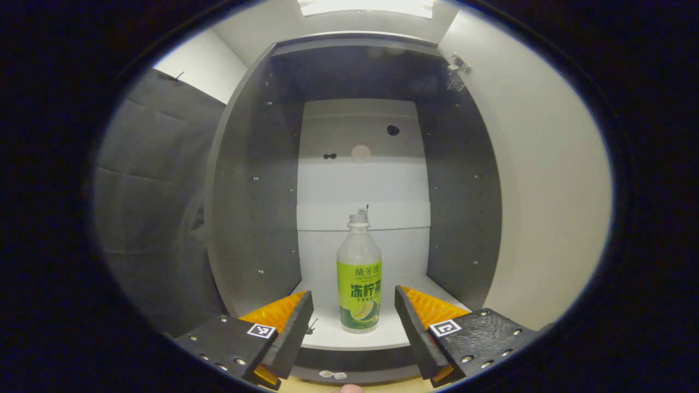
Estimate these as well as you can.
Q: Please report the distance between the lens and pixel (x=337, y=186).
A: 0.484 metres
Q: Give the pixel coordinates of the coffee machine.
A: can't see any coffee machine
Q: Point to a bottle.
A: (x=359, y=276)
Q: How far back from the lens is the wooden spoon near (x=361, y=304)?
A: not in this picture
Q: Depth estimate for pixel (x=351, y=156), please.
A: 0.482 metres
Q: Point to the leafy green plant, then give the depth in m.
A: not in this picture
